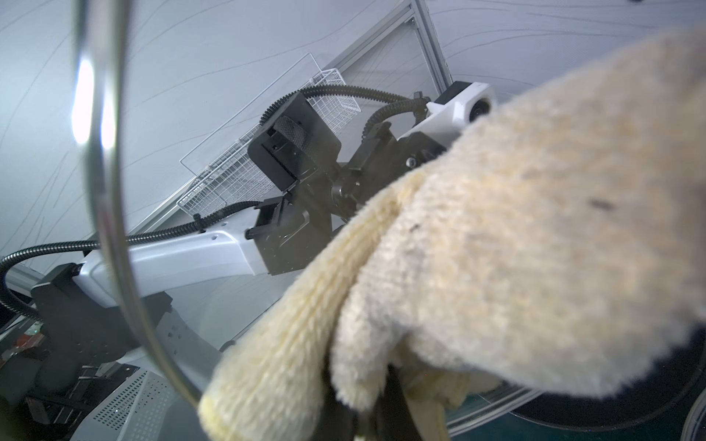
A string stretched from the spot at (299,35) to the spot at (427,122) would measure 50.1 centimetres.
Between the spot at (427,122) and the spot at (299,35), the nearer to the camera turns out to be the spot at (427,122).
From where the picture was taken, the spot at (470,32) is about 52.6 centimetres away.
